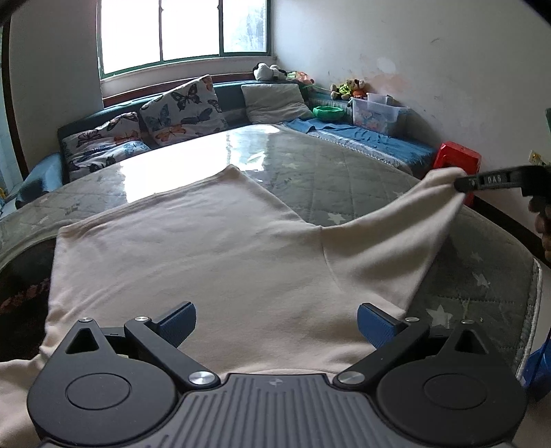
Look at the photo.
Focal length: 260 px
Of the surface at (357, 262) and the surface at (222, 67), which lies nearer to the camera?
Looks like the surface at (357, 262).
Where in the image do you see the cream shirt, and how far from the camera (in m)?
(214, 262), 0.226 meters
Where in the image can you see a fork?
No fork in view, so I can't say.
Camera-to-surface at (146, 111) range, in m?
I'd estimate 1.543 meters.
